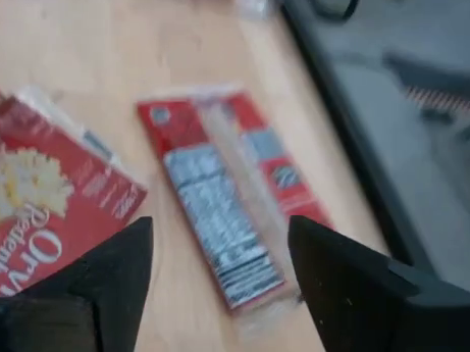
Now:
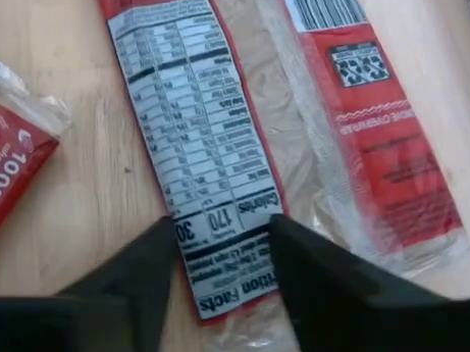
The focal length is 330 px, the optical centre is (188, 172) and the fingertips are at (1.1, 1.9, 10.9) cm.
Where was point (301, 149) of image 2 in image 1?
[267, 219]
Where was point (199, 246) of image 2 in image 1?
[225, 269]
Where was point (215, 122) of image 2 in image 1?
[225, 207]
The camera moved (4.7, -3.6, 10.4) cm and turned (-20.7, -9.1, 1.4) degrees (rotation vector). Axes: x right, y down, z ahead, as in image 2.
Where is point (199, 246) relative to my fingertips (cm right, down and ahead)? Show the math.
Match in image 1: (225, 269)
Lens distortion: small
Corrected for the turn = (225, 269) rotated by (20.7, 9.1, -1.4) degrees = (278, 146)
Disparity in y = 146 - 246 = -100 px
Pixels from centre = 146 - 172 = -26 px
Depth = (focal length * move down - pixels from centre * move ahead) / disparity = (330 * (-3.6) - (-26) * 10.4) / (-100) = (-1188 - (-270.4)) / (-100) = -917.6 / (-100) = 9.2 cm
Right of the camera = (x - centre x) * depth / focal length = (199 - 188) * 9.2 / 330 = 0.3 cm
Down from the camera = (y - centre y) * depth / focal length = (246 - 172) * 9.2 / 330 = 2.1 cm
Offset = (right, down, depth) - fingertips = (0.3, 2.1, 9.2) - (1.1, 1.9, 10.9) = (-0.8, 0.2, -1.7) cm
Between the fingers? yes
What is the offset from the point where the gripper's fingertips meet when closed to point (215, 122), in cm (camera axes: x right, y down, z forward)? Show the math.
Match in image 1: (225, 207)
Lens distortion: small
Corrected for the turn = (225, 207) rotated by (20.7, 9.1, -1.4) degrees = (281, 83)
Disparity in x = 281 - 215 = 66 px
Pixels from centre = 281 - 188 = 93 px
Depth = (focal length * move right - pixels from centre * move ahead) / disparity = (330 * 4.7 - 93 * 10.4) / 66 = (1551 - 967.2) / 66 = 583.8 / 66 = 8.8 cm
Right of the camera = (x - centre x) * depth / focal length = (215 - 188) * 8.8 / 330 = 0.7 cm
Down from the camera = (y - centre y) * depth / focal length = (122 - 172) * 8.8 / 330 = -1.3 cm
Offset = (right, down, depth) - fingertips = (0.7, -1.3, 8.8) - (1.1, 1.9, 10.9) = (-0.4, -3.2, -2.1) cm
Between the fingers? no
